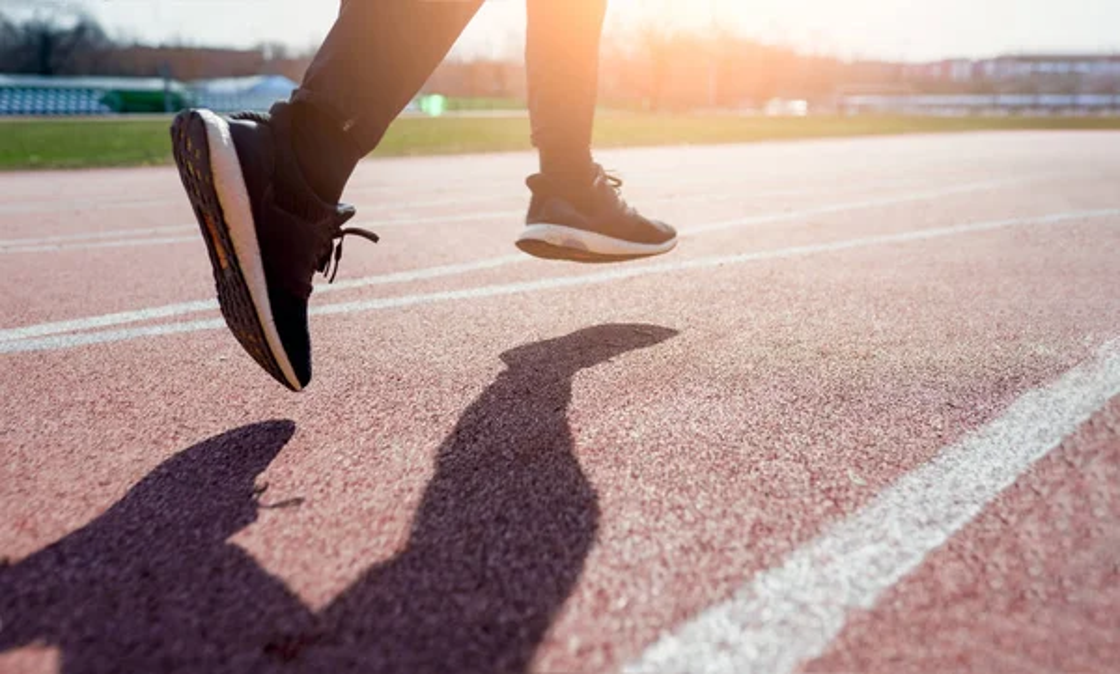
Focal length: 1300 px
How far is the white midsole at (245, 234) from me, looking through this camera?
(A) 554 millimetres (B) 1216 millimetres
B
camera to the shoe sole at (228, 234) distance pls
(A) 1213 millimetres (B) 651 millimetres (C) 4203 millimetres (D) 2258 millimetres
A
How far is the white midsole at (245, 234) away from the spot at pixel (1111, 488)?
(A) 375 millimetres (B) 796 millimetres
B
